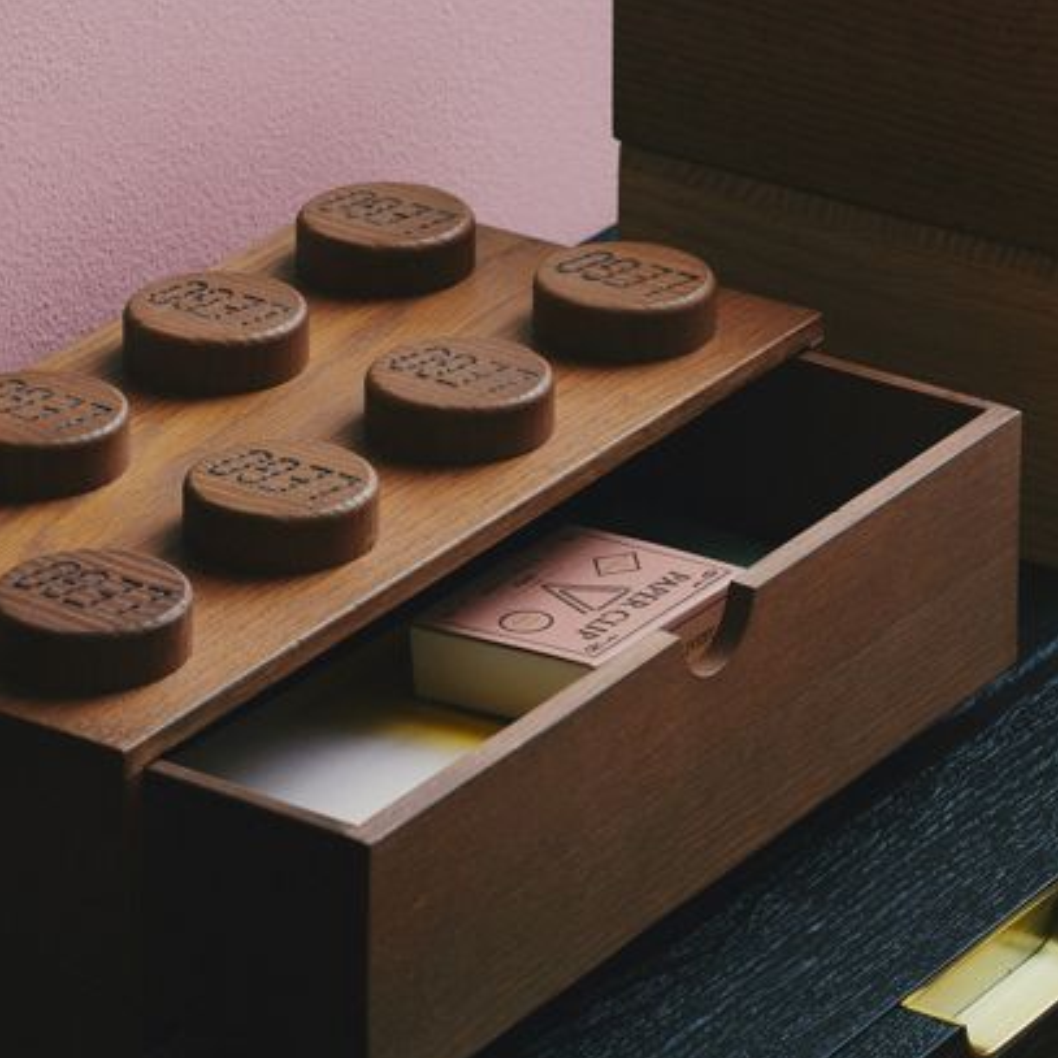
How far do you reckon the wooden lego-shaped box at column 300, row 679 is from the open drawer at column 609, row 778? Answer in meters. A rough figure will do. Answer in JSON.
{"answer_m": 0.1}
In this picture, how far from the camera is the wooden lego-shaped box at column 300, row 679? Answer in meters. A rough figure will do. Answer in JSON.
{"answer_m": 1.6}
